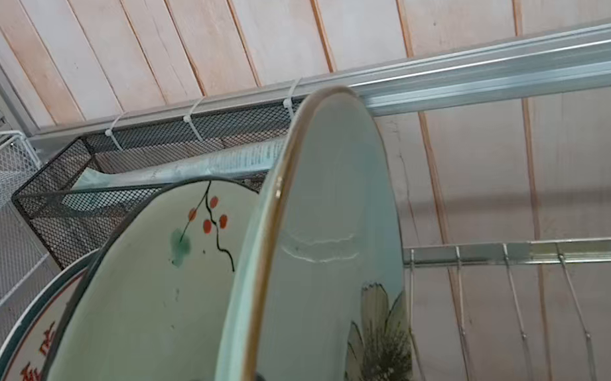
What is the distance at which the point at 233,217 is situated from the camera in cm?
19.2

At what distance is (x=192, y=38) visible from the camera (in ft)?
1.378

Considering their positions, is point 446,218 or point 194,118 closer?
point 194,118

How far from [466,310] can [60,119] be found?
52.5 cm

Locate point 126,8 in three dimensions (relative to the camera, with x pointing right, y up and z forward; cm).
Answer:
(-18.4, 17.4, 41.9)

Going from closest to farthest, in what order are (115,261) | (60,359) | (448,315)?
1. (60,359)
2. (115,261)
3. (448,315)

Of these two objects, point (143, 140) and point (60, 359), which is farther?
point (143, 140)

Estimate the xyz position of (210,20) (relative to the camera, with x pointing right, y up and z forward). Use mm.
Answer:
(-92, 151, 404)

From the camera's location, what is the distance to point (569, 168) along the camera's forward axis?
0.398 m

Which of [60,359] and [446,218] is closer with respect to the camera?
[60,359]

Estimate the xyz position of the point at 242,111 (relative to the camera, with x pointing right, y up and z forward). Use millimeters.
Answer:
(-59, 67, 395)

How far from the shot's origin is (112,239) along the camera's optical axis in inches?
5.56

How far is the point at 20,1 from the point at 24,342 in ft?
1.438

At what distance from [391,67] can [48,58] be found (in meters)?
0.399

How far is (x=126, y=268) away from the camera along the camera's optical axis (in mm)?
143

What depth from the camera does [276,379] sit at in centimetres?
12.6

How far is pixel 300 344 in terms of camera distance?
0.141m

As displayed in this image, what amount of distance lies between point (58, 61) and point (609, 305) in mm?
605

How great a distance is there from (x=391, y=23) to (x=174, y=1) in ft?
0.658

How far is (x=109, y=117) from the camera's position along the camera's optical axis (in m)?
0.499

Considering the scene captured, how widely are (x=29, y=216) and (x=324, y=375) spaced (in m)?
0.392

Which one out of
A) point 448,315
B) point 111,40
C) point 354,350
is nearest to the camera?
point 354,350

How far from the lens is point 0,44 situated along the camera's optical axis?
1.599ft
